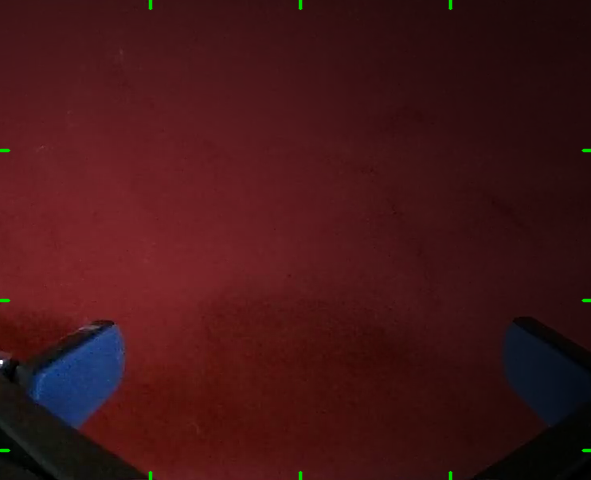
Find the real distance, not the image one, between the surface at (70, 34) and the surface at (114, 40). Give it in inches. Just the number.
0.8
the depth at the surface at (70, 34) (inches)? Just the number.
8.6
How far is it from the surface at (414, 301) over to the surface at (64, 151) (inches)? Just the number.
4.7
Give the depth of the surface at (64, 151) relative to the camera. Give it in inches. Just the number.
7.3
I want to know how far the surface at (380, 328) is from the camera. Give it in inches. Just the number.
6.6
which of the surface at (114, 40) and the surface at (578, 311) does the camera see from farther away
surface at (114, 40)
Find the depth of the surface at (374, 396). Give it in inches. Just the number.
6.2
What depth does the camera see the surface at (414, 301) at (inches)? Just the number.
6.8
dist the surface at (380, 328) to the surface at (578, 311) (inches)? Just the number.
2.6
